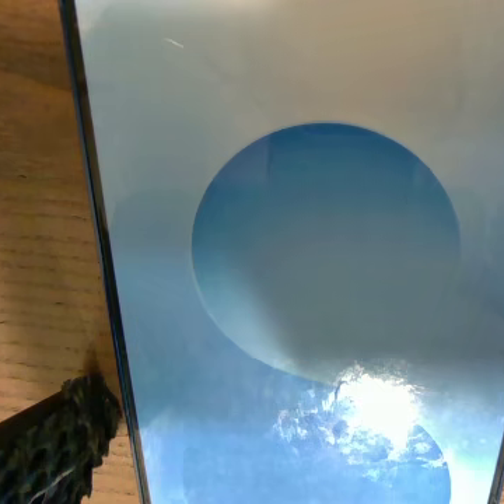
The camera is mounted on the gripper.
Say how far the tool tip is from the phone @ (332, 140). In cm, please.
About 5.7 centimeters
